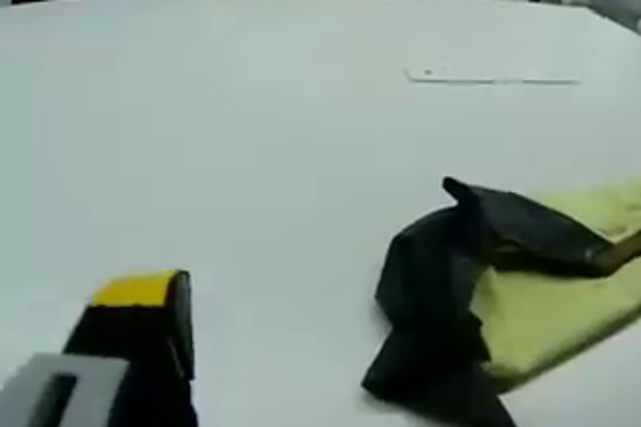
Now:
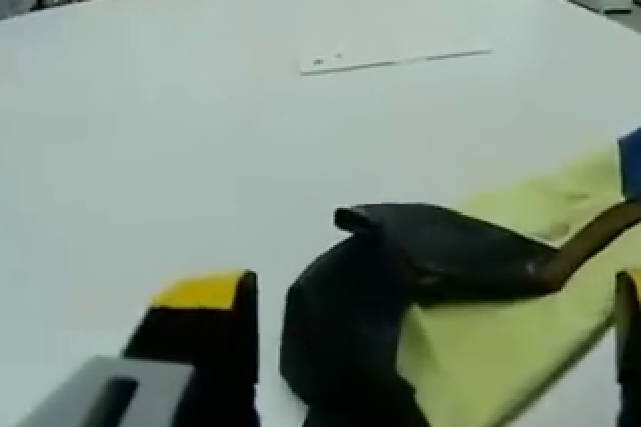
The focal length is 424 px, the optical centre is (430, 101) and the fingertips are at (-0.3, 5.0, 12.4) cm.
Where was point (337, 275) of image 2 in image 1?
[440, 231]
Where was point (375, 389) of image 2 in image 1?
[453, 319]
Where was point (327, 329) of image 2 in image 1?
[425, 268]
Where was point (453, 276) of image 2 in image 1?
[526, 250]
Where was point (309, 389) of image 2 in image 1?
[397, 312]
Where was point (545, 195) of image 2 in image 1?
[610, 201]
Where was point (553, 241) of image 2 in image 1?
[611, 237]
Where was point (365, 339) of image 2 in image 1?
[455, 279]
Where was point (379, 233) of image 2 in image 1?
[476, 205]
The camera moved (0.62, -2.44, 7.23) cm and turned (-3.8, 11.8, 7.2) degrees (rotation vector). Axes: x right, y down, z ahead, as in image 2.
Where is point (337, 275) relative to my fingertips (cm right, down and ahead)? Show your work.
Same point in image 1: (440, 231)
Lens distortion: too large to triangulate
Depth by eye: about 21.2 cm
Right of the camera: about -5.1 cm
Down from the camera: about 9.4 cm
Offset = (right, down, depth) - fingertips = (-5.1, 9.4, 21.2) - (-0.3, 5.0, 12.4) = (-4.8, 4.4, 8.8) cm
Would closing now pinch that exact spot? no
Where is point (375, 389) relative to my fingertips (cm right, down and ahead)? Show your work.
Same point in image 1: (453, 319)
Lens distortion: too large to triangulate
Depth by eye: about 16.8 cm
Right of the camera: about -2.7 cm
Down from the camera: about 13.8 cm
Offset = (right, down, depth) - fingertips = (-2.7, 13.8, 16.8) - (-0.3, 5.0, 12.4) = (-2.4, 8.8, 4.4) cm
Would closing now pinch that exact spot? no
